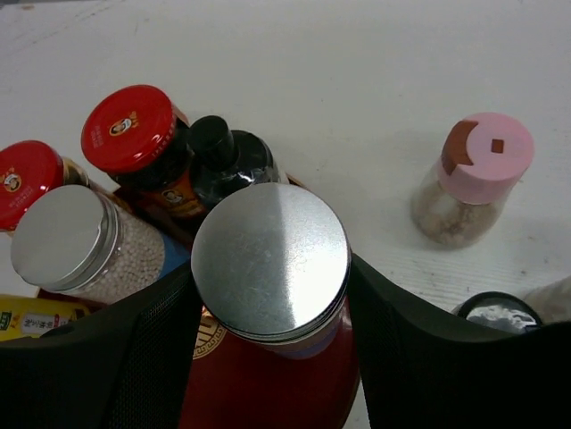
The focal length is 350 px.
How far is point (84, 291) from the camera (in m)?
0.19
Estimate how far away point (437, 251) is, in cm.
29.0
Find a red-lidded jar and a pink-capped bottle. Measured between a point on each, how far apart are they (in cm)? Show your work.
Red-lidded jar: at (136, 133), depth ≈ 22.1 cm
Pink-capped bottle: at (460, 197), depth ≈ 22.0 cm
Gap in the image plane ≈ 20.9 cm
Depth gap = 22.1 − 22.0 = 0.1 cm
Distance = √(gap in the image plane² + depth gap²) = √(20.9² + 0.1²) = 20.9 cm
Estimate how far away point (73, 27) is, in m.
0.52
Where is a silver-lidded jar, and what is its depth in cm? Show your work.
Location: (270, 259)
Edges: (247, 340), (298, 187)
Span in pixels = √((298 − 247)² + (340 − 187)²) = 161 px
Real span ≈ 5.8 cm
Distance from the camera = focal length × real span / span in pixels = 350 × 5.8 / 161 = 12.6 cm
